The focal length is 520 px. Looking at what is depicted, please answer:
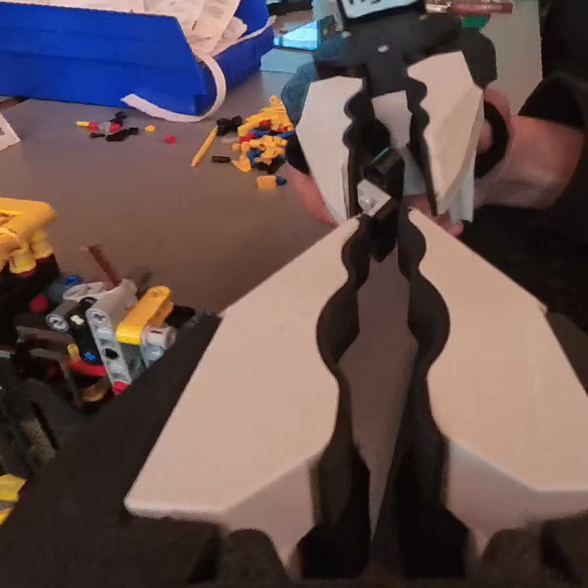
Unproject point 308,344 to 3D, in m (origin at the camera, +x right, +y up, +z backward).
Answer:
(0.004, -0.008, -0.090)

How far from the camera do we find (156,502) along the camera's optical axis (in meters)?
0.070

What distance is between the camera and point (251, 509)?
6.7 centimetres

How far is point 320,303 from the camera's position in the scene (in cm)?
9.9

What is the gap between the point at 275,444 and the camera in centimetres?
7.4

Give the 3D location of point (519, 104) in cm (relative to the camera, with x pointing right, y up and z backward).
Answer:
(28.0, 23.3, -57.9)

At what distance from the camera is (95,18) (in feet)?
1.751

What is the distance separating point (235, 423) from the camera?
78 mm

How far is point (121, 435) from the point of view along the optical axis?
80 millimetres

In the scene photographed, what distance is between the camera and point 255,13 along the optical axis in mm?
674

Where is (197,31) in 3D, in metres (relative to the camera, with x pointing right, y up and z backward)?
(-0.100, 0.297, -0.597)

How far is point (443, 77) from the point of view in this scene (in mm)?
193
